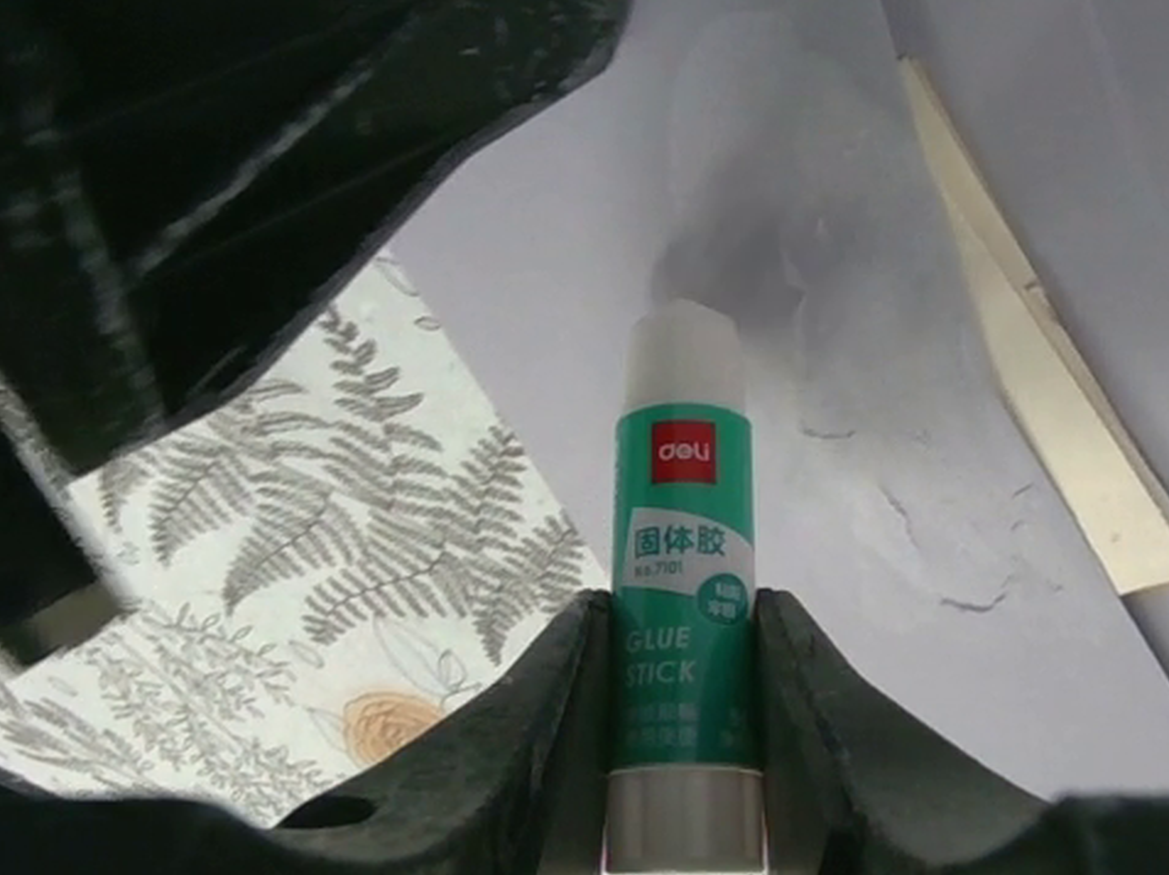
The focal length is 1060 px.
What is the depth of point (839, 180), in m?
0.15
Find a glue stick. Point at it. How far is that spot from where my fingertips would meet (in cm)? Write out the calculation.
Where the fingertips would meet: at (685, 611), depth ≈ 14.9 cm
Glue stick: at (684, 743), depth ≈ 12.4 cm
Ahead = object depth − fingertip depth = 12.4 − 14.9 = -2.5 cm
Right of the fingertips ≈ 0.0 cm
Down from the fingertips ≈ 1.3 cm
Distance = √(ahead² + right² + down²) = √((-2.5)² + 0.0² + 1.3²) = 2.8 cm
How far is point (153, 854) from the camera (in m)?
0.03
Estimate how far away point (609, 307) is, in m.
0.17
